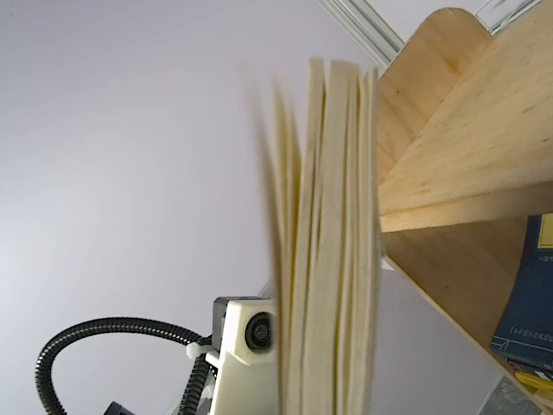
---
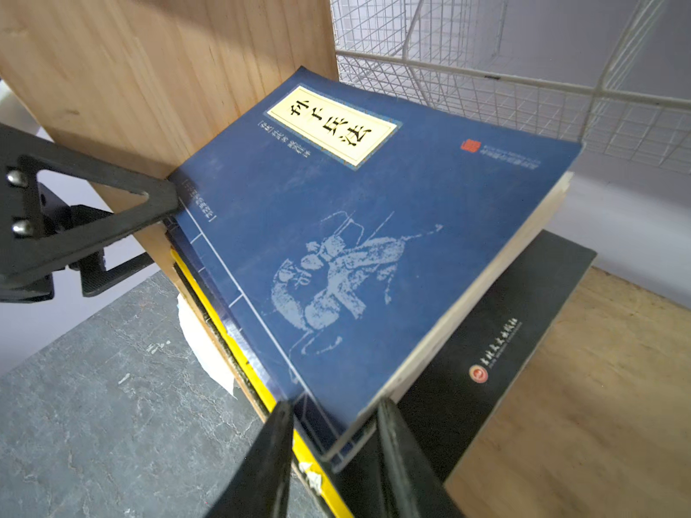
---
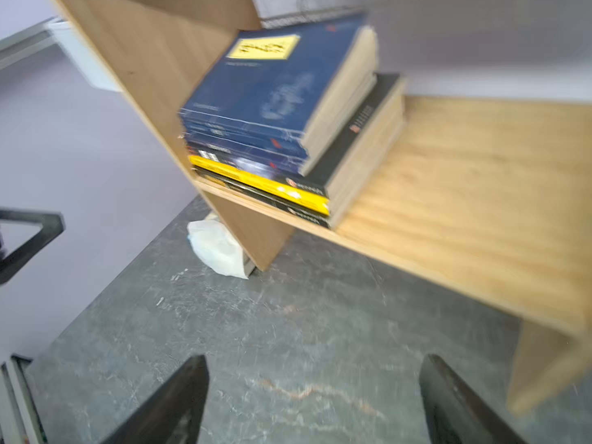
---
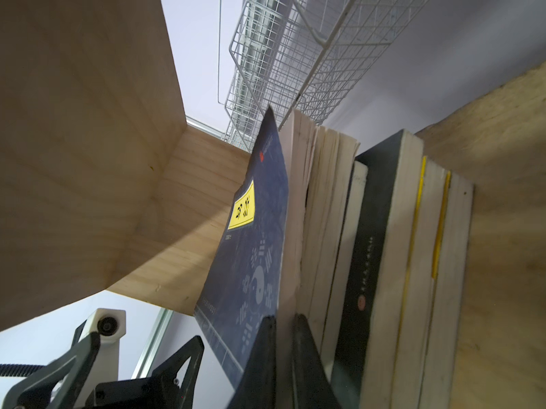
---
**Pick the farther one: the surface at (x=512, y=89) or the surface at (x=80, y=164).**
The surface at (x=80, y=164).

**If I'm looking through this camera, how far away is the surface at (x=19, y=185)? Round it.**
4 inches.

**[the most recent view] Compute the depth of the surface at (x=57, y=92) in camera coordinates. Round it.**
4 inches.

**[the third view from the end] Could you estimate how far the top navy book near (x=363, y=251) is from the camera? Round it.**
5 inches.

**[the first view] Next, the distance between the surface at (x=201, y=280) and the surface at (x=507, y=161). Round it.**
22 inches.

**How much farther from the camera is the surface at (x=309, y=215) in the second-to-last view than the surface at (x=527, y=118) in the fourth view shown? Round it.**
5 inches.

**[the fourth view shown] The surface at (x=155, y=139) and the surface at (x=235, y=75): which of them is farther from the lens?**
The surface at (x=235, y=75).

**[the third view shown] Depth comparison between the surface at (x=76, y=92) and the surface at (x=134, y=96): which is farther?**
The surface at (x=76, y=92).

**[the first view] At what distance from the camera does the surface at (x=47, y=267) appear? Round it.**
27 inches.

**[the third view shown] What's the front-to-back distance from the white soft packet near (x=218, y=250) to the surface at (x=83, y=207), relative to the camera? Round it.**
4 inches.

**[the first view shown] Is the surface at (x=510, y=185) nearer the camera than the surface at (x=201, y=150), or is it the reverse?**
The surface at (x=510, y=185).

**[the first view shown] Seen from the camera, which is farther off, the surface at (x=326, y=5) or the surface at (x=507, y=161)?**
The surface at (x=326, y=5).

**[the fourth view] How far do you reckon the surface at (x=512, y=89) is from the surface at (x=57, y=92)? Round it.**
9 inches.

